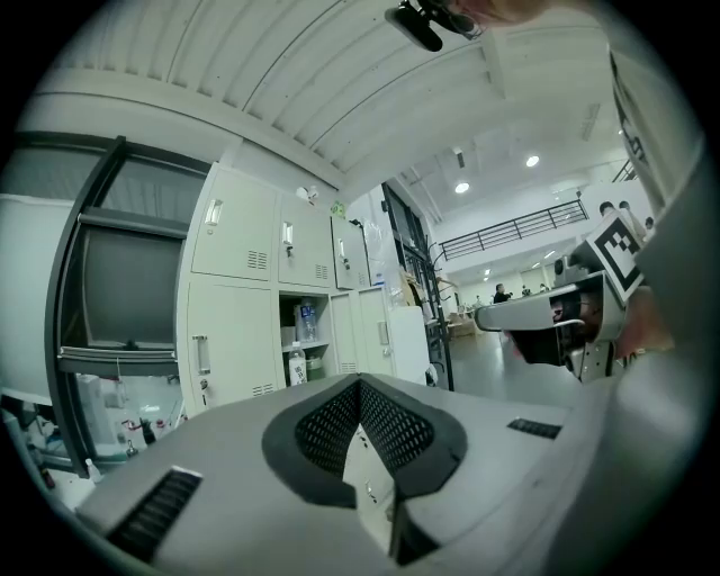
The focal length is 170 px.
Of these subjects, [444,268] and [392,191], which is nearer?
[392,191]

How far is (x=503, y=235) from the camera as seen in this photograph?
14.490 feet

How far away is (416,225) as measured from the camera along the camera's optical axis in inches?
204.61

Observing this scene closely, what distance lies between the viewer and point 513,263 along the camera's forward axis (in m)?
4.527

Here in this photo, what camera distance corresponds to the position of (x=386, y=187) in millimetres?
3787

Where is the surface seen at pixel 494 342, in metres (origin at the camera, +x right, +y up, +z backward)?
(3.257, -1.320, -3.414)

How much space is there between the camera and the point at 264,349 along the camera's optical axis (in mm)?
490

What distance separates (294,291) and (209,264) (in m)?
0.307

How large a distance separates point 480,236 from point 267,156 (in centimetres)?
609.0

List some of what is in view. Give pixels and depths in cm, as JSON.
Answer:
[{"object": "white bottle", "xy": [296, 366], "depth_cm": 57.2}]

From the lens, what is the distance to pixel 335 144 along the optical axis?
4.502 feet

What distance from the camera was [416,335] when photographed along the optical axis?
3.924ft

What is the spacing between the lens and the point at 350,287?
2.854 ft

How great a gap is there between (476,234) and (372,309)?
19.562 ft

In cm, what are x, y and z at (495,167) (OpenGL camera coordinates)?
(378.5, 342.1, -340.5)

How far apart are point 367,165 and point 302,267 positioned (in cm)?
151.3

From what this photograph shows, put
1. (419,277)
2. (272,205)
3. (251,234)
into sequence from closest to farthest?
(251,234), (272,205), (419,277)

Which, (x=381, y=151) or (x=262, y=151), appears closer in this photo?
(x=262, y=151)
